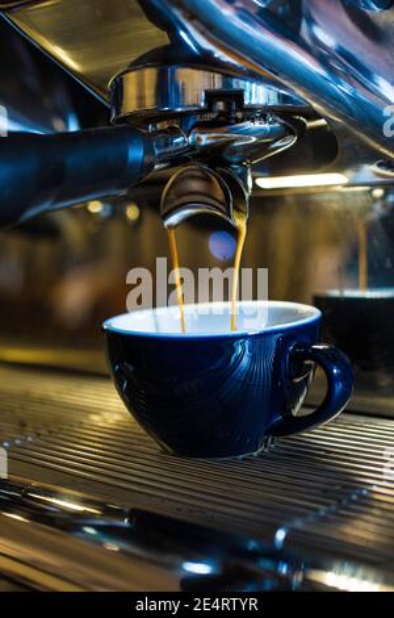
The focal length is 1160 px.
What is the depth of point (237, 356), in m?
0.448
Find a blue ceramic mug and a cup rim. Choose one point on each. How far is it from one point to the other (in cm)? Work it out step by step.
Blue ceramic mug: pixel (225, 375), depth ~ 44.9 cm
Cup rim: pixel (226, 334), depth ~ 44.8 cm
Offset across the image ~ 1.6 cm
Depth offset = 44.9 - 44.8 = 0.1 cm
Straight-line distance = sqrt(offset across the image**2 + depth offset**2) = sqrt(1.6**2 + 0.1**2) = 1.6 cm
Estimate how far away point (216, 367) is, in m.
0.449
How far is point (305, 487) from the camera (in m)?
0.443
